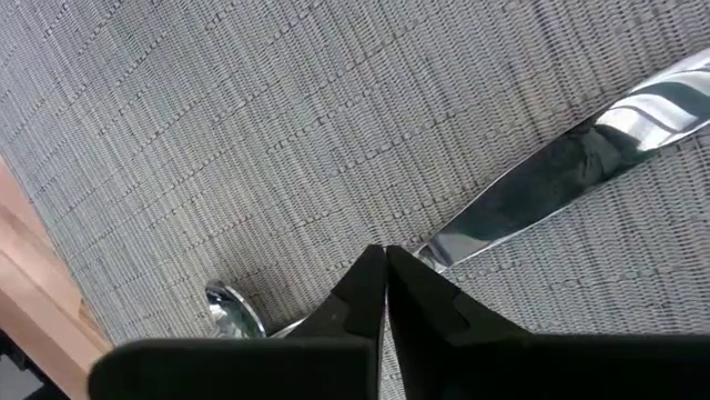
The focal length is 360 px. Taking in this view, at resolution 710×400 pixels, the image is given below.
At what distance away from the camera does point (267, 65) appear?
0.452ft

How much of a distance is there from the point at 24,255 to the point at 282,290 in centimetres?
22.6

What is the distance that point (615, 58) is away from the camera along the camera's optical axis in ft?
0.312

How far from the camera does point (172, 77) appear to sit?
159mm

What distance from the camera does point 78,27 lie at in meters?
0.174

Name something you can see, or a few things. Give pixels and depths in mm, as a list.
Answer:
- knife [555, 183]: 109 mm

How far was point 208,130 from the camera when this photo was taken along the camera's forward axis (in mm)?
159

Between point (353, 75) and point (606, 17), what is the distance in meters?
0.074

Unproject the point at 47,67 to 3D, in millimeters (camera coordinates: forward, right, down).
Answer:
(192, -164, -72)

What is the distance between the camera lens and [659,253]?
10.3 cm

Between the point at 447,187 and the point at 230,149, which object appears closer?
the point at 447,187

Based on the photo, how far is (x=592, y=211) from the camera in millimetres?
107

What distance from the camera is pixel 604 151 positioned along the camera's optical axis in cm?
10.2

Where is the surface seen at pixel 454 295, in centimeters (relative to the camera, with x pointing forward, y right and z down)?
(7.3, 2.1, 1.9)

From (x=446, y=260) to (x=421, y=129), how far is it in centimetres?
4.7

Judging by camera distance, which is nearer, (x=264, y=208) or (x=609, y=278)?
(x=609, y=278)

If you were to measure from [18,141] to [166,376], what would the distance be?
0.895ft
